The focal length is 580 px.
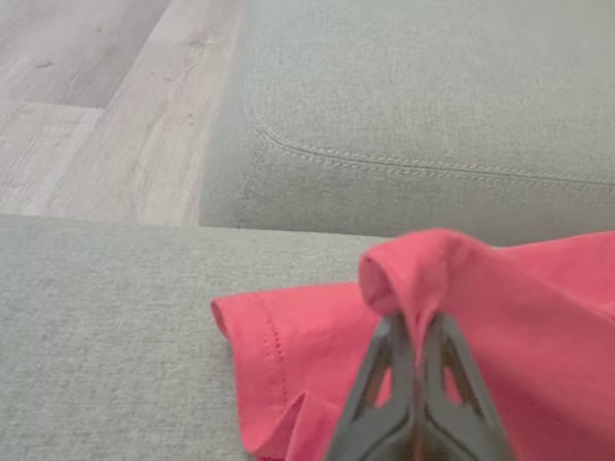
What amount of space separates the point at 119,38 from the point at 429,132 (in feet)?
3.570

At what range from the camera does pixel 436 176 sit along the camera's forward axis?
1.418 ft

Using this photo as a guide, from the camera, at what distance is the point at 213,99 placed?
1178 mm

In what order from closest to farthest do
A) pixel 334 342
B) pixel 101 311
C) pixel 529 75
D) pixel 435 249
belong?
pixel 435 249 → pixel 334 342 → pixel 101 311 → pixel 529 75

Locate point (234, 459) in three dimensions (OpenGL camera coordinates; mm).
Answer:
(-24, -75, -192)

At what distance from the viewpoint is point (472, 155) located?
17.22 inches

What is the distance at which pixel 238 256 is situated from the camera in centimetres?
28.4

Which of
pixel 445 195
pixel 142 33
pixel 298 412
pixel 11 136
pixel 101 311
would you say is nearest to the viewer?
pixel 298 412

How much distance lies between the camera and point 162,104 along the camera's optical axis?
1.155m

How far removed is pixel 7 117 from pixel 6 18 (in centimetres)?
43.8

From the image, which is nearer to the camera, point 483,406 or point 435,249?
point 483,406

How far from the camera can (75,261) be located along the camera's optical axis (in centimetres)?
27.8

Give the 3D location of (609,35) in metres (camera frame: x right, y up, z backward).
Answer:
(0.333, 0.220, -0.616)

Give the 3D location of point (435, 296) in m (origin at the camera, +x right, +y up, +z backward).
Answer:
(0.022, -0.011, -0.097)

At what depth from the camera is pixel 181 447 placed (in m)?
0.196

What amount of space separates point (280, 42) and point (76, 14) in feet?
3.456

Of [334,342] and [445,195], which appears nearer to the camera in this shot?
[334,342]

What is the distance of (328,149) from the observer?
1.439 ft

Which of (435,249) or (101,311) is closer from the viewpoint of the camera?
(435,249)

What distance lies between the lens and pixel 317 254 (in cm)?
28.8

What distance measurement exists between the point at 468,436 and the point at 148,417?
0.159 m

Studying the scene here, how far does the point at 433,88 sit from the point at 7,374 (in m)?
0.368

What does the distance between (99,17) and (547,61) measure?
1181 mm
